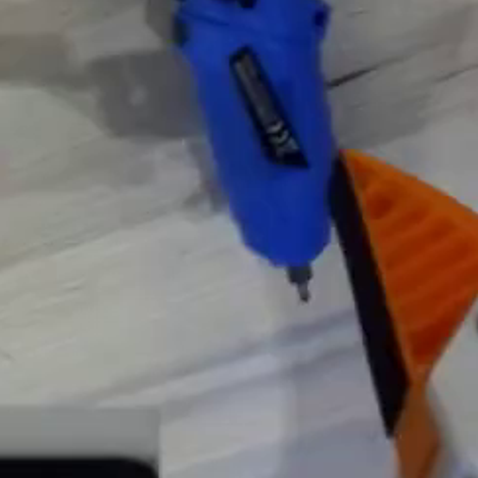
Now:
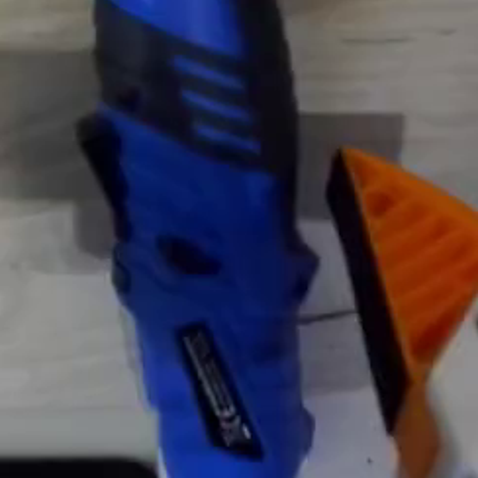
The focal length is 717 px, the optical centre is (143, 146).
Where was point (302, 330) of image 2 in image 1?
[327, 93]
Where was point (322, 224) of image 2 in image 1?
out of view
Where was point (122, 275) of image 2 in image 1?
[180, 28]
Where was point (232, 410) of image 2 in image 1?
[282, 121]
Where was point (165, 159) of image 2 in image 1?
out of view
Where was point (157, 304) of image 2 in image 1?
[213, 39]
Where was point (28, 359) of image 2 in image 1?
[110, 156]
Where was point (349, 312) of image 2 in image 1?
[363, 71]
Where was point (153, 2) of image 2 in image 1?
out of view
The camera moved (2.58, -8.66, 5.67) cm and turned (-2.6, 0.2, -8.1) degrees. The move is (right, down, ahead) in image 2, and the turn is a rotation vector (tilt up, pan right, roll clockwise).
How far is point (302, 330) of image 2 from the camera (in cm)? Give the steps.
Same point in image 1: (327, 93)
Lens distortion: small
Without the rotation = (327, 93) rotated by (2.6, -0.2, 8.1) degrees = (333, 87)
Shift in y = 87 − 330 = -243 px
Pixels from centre = 87 − 146 = -59 px
Depth = (focal length × move down − pixels from centre × move ahead) ÷ shift = (717 × (-8.66) − (-59) × 5.67) ÷ (-243) = (-6209.22 − (-334.53)) ÷ (-243) = -5874.69 ÷ (-243) = 24.2 cm
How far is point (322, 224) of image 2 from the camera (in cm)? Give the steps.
Same point in image 1: out of view, so can't triangulate
Depth by eye ≈ 22.6 cm
